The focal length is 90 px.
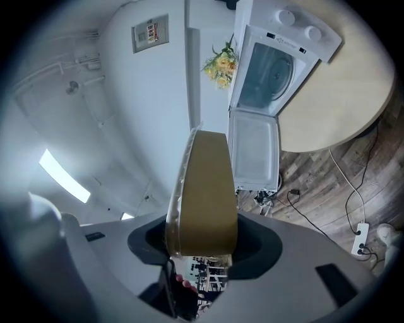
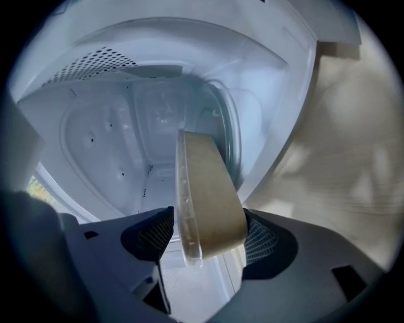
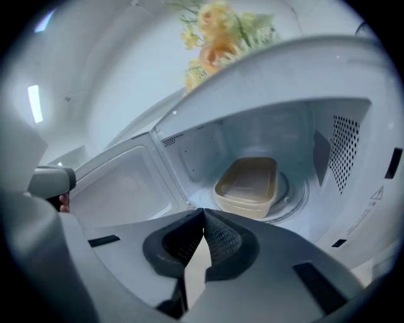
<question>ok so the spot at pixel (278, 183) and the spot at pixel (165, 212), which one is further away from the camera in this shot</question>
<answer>The spot at pixel (165, 212) sits farther back.</answer>
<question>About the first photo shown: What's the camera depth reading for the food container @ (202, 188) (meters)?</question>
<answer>Maybe 0.09 meters.</answer>
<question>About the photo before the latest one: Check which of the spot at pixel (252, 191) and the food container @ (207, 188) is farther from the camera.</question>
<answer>The spot at pixel (252, 191) is the farther one.</answer>
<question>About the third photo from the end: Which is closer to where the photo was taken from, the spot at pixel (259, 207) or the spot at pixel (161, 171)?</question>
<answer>The spot at pixel (259, 207) is closest.</answer>
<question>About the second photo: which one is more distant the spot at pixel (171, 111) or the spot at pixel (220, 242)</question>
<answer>The more distant is the spot at pixel (171, 111).</answer>
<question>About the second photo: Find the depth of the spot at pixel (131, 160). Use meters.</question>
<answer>It's roughly 0.23 meters from the lens.</answer>
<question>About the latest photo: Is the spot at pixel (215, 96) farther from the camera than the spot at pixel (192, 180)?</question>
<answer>no</answer>
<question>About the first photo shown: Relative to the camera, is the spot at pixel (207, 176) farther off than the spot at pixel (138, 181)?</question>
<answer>no</answer>
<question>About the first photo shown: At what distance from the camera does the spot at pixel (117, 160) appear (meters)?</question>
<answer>I'd say 1.76 meters.</answer>
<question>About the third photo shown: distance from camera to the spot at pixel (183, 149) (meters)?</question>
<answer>Maybe 0.24 meters.</answer>
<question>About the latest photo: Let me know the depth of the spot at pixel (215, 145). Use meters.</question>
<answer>Close to 0.33 meters.</answer>
